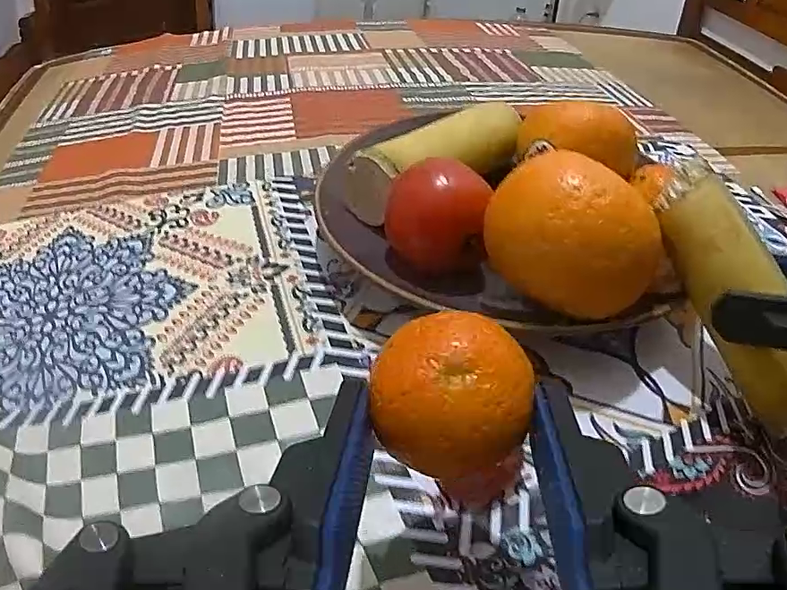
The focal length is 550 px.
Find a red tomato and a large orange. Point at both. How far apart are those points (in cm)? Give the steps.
Red tomato: pixel (436, 199), depth ≈ 21.3 cm
Large orange: pixel (570, 235), depth ≈ 17.7 cm
Gap in the image plane ≈ 4.7 cm
Depth gap = 21.3 - 17.7 = 3.6 cm
Distance = √(gap in the image plane² + depth gap²) = √(4.7² + 3.6²) = 5.9 cm
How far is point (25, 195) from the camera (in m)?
0.574
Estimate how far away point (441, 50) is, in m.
1.118
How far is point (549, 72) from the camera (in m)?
1.082
